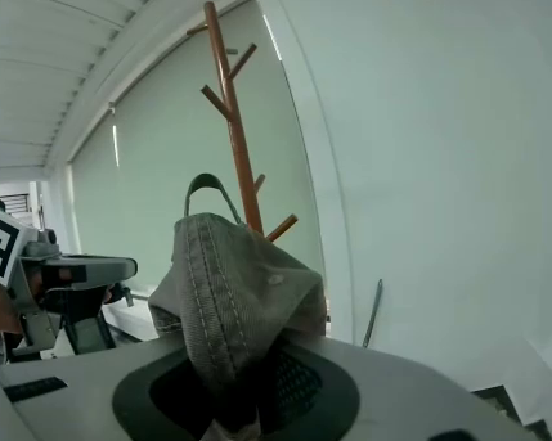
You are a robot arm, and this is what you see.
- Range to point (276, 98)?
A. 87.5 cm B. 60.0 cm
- A
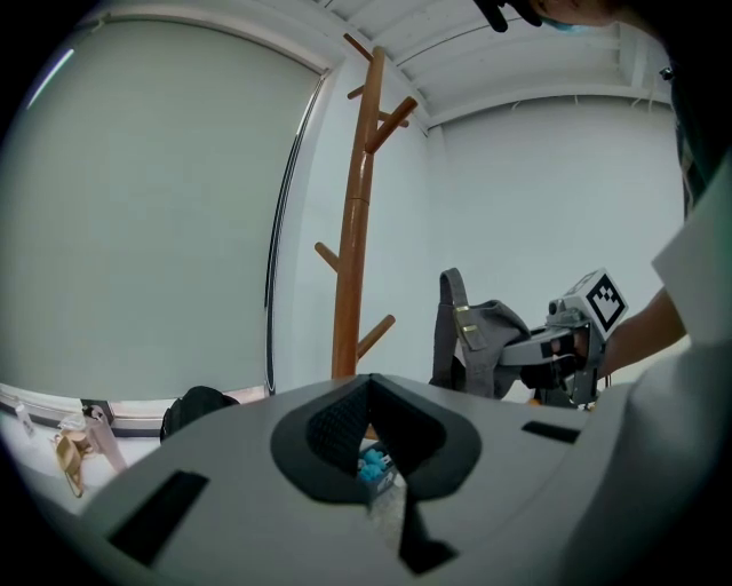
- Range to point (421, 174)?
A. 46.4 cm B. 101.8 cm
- B
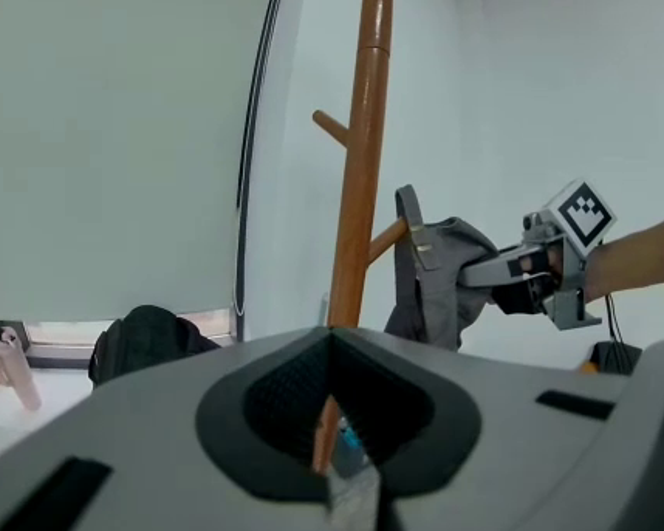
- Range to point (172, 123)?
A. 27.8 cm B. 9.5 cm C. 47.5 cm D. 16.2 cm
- C
